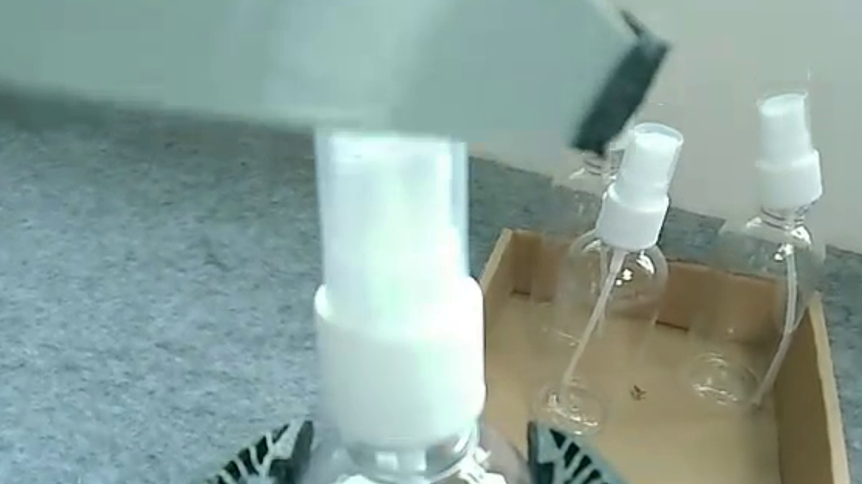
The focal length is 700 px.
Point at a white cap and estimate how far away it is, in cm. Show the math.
Pixel: (786, 163)
Endpoints: (782, 95), (792, 208)
Span in pixels = √((792 - 782)² + (208 - 95)²) = 113 px
Real span ≈ 4.2 cm
Distance = focal length · real span / span in pixels = 700 · 4.2 / 113 = 26.0 cm
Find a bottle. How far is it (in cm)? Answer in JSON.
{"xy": [766, 257], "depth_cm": 28.6}
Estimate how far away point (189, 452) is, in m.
0.308
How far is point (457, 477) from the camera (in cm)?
10.6
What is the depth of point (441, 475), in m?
0.105
